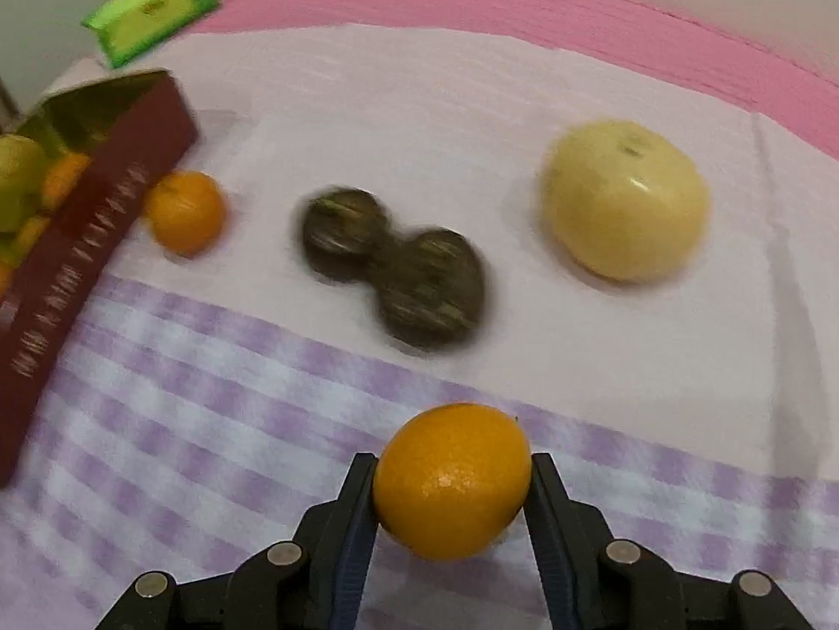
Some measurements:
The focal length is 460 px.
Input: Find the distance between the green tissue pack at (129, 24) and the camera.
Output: 26.6 centimetres
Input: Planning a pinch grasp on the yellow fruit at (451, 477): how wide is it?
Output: 3.3 centimetres
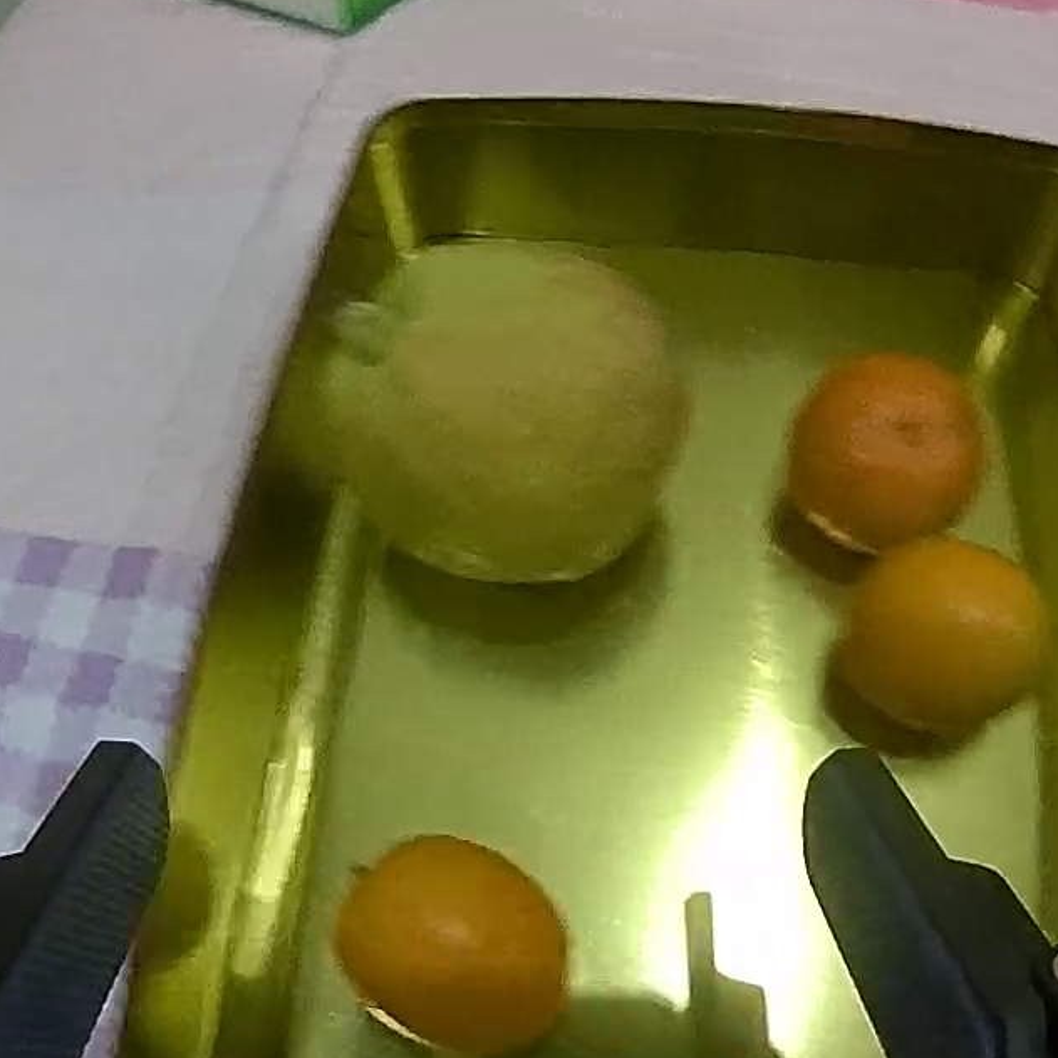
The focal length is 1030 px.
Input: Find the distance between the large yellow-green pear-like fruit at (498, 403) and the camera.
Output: 17.2 centimetres
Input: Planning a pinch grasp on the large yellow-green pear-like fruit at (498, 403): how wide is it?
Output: 6.7 centimetres
